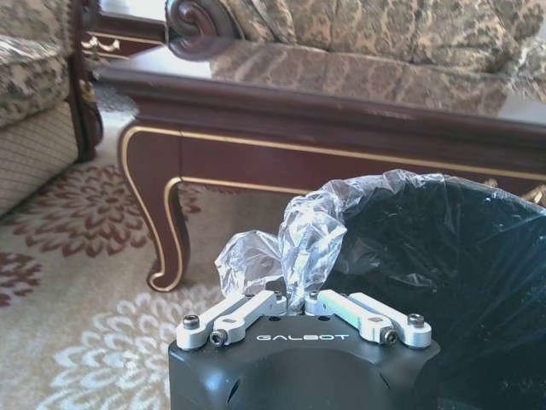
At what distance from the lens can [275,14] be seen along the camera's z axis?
1.549 meters

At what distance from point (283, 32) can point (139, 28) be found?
669mm

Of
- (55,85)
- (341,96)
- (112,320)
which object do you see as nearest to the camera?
(341,96)

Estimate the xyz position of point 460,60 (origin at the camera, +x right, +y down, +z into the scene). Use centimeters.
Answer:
(102.8, -82.5, 184.2)

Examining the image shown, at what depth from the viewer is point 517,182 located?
0.618 meters

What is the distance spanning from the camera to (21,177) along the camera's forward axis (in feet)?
3.119

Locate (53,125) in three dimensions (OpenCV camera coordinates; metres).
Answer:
(-0.684, -0.261, 1.030)

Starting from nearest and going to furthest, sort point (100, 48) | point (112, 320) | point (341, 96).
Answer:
point (341, 96) < point (112, 320) < point (100, 48)

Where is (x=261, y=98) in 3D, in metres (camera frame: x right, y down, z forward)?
(-0.020, -0.173, 0.524)

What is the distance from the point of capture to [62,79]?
961mm

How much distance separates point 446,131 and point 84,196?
107.6cm

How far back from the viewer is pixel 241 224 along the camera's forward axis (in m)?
1.080

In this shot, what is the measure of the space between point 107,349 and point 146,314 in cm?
10.4

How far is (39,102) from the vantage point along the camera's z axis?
882 millimetres

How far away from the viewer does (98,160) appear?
1338 millimetres

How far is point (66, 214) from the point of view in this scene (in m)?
1.017

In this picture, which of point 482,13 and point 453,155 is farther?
point 482,13

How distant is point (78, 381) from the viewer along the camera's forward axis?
23.90 inches

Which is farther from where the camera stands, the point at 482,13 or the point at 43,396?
the point at 482,13

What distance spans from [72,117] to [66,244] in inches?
18.86

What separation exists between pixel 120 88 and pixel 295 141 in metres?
0.290

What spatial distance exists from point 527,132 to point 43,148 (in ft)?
3.994

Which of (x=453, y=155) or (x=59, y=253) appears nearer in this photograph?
(x=453, y=155)
